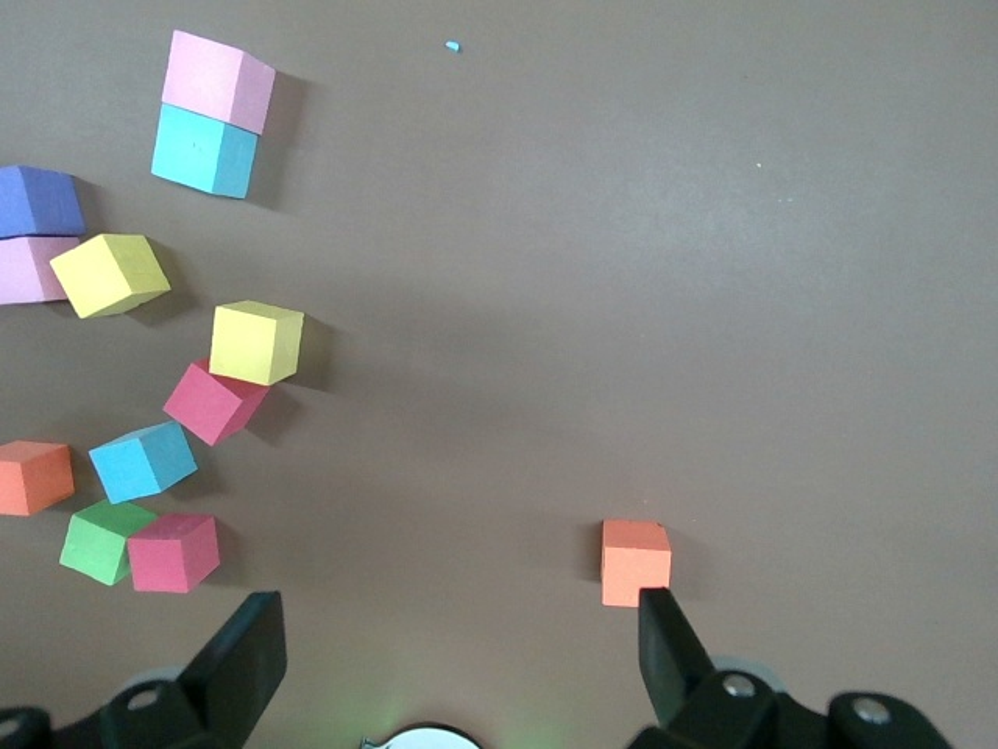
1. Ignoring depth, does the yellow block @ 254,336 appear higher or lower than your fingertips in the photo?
higher
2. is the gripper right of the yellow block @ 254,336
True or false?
true
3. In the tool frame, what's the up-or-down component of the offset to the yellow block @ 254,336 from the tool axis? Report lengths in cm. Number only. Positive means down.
-5.2
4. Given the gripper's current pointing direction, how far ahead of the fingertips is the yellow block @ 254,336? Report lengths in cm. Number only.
39.3
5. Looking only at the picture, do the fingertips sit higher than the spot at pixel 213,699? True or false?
true
